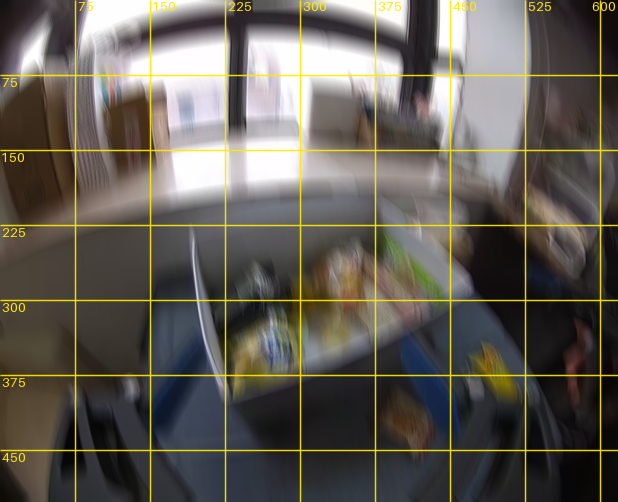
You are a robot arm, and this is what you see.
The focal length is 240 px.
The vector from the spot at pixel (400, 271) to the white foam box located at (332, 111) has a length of 22.5 inches.
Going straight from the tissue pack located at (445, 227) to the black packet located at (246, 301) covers 14.4 inches.
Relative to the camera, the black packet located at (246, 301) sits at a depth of 10.3 inches.
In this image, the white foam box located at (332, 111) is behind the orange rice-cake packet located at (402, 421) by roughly 15.8 inches.
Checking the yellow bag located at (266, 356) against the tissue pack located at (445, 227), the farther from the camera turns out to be the tissue pack.
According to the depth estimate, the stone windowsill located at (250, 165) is 17.3 inches from the camera.
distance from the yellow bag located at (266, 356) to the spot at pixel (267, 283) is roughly 3.7 inches
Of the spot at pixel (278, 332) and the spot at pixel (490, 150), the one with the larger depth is the spot at pixel (490, 150).
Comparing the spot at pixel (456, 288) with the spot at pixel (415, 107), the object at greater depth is the spot at pixel (415, 107).
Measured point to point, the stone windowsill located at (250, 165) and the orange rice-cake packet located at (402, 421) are 19.4 inches apart.
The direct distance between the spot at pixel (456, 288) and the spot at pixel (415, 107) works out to 37.5 inches.
